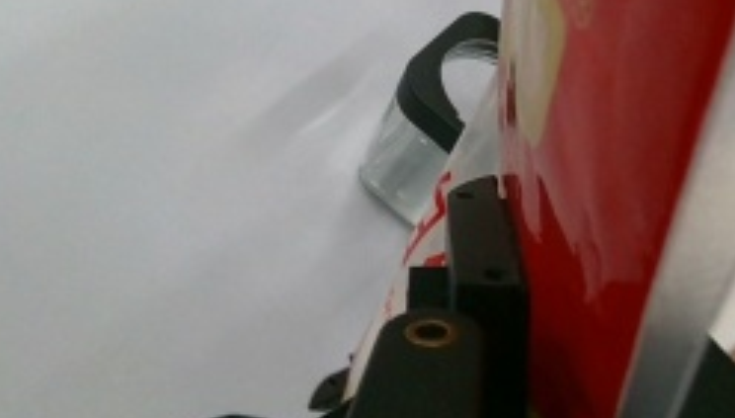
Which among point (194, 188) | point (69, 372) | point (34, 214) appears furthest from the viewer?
point (194, 188)

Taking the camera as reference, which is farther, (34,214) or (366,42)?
(366,42)

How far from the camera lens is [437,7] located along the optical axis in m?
0.412

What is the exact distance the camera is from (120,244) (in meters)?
0.289

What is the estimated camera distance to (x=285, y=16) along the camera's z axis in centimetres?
37.4

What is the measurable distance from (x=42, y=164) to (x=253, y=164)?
8.9 centimetres

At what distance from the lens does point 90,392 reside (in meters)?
0.258

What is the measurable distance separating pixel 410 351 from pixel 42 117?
0.284 m

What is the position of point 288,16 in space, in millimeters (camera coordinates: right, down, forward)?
(-43, -109, 374)

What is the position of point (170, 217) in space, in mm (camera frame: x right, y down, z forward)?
(-87, 4, 300)

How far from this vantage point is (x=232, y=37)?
0.356 metres

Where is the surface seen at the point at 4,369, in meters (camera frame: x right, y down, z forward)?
(-0.135, 0.060, 0.254)

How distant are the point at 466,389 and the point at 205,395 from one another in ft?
0.740

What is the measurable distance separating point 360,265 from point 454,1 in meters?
0.202

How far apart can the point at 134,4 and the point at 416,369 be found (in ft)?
1.084

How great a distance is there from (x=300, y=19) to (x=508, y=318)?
322 mm

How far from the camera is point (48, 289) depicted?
27.2 cm

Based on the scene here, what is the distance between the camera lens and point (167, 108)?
1.068 ft

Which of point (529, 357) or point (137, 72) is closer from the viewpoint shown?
point (529, 357)

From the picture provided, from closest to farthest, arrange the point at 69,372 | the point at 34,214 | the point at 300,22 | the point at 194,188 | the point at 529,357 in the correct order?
the point at 529,357 < the point at 69,372 < the point at 34,214 < the point at 194,188 < the point at 300,22

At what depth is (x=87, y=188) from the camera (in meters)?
0.296

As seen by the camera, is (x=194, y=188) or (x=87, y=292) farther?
(x=194, y=188)

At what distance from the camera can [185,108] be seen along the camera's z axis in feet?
1.077
